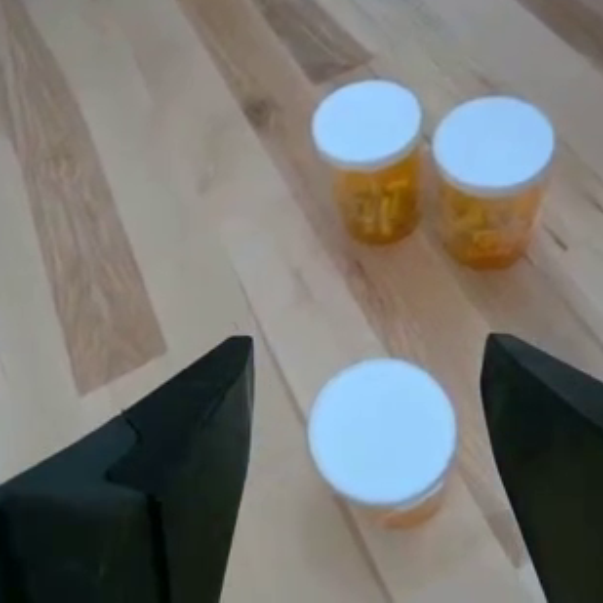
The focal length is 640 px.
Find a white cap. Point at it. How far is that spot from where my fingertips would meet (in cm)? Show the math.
Where the fingertips would meet: pixel (373, 366), depth ~ 10.9 cm
White cap: pixel (383, 430), depth ~ 19.3 cm
Forward = object depth - fingertip depth = 19.3 - 10.9 = 8.4 cm
Right of the fingertips ~ 1.1 cm
Down from the fingertips ~ 3.4 cm
Total distance = sqrt(forward**2 + right**2 + down**2) = sqrt(8.4**2 + 1.1**2 + 3.4**2) = 9.1 cm
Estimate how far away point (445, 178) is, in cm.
24.4
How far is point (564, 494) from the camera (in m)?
0.08
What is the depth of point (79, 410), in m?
0.29
